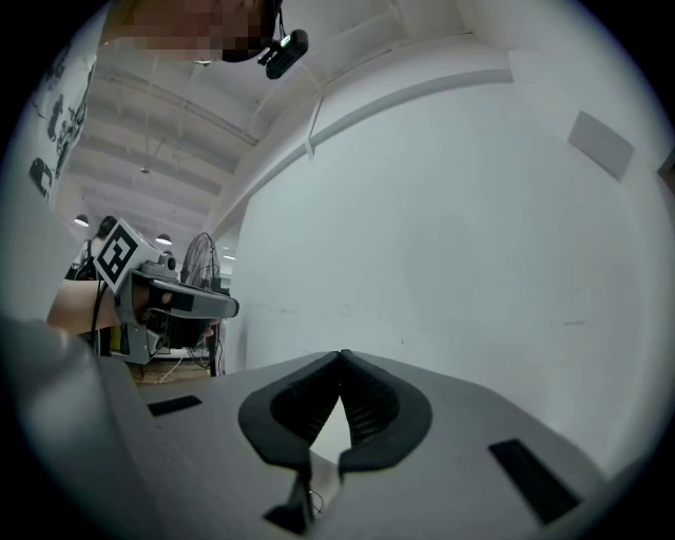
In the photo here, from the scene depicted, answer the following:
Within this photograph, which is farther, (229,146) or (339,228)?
(229,146)

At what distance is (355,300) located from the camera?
21.58 inches

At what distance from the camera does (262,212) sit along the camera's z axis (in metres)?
1.26

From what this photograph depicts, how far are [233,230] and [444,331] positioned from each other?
3.19 m

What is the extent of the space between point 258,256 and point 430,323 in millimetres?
1129

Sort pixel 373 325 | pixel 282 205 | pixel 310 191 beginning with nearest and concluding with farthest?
pixel 373 325
pixel 310 191
pixel 282 205

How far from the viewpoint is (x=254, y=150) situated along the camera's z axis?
2.10m

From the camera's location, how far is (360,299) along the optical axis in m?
0.54

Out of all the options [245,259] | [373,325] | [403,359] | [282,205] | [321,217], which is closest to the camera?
[403,359]

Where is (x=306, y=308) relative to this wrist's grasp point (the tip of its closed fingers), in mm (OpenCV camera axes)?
(-143, 114, 580)

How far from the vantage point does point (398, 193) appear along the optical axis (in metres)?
0.53

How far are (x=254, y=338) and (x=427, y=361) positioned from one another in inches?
39.49

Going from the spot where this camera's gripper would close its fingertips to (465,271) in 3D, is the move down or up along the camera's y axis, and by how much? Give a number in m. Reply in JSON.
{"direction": "up", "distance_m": 0.051}

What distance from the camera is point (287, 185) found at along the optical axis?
107.9 cm

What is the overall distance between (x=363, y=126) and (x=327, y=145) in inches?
10.68

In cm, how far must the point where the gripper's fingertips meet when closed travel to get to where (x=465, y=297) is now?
41.5

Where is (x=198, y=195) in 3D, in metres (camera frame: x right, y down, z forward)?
(-3.970, -2.108, 3.368)

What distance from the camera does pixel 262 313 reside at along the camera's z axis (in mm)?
922

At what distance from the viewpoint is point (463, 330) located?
1.107 ft

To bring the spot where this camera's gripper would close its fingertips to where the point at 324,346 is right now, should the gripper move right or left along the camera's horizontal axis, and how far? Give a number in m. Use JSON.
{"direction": "left", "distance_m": 0.056}

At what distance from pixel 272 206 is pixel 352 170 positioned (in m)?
0.74

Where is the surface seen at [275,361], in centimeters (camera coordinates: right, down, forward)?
(-34.7, 48.7, 75.8)

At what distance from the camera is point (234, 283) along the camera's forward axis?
134.1 centimetres

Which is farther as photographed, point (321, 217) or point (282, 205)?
point (282, 205)

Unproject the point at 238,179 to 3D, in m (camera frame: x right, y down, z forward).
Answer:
(-1.692, -1.517, 2.194)

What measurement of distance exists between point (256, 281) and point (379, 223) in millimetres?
906

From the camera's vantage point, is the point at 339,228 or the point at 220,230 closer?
the point at 339,228
